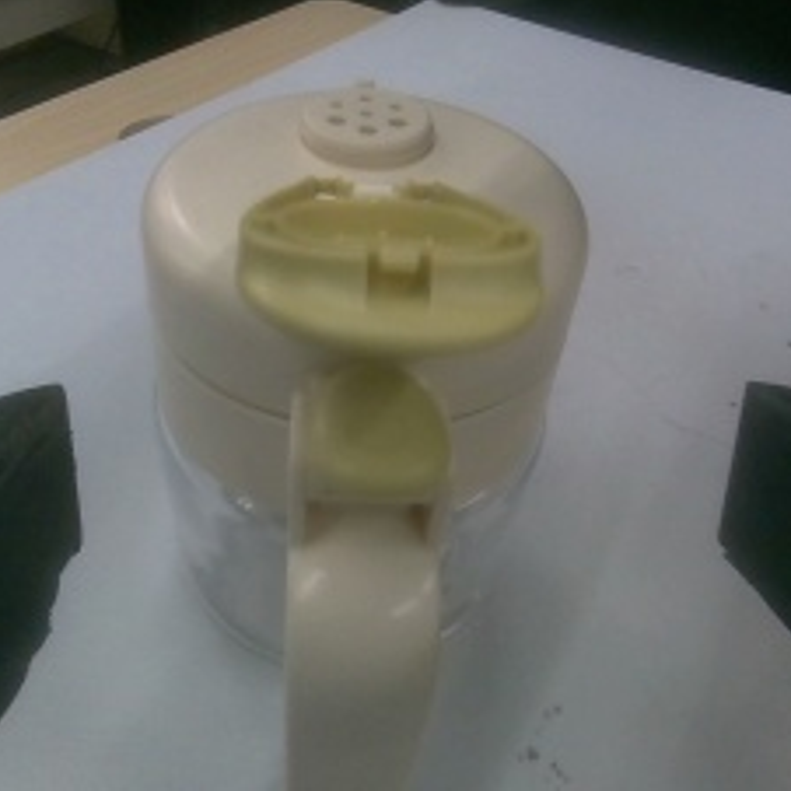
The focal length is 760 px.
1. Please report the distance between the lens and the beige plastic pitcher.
Maybe 7.6 cm.
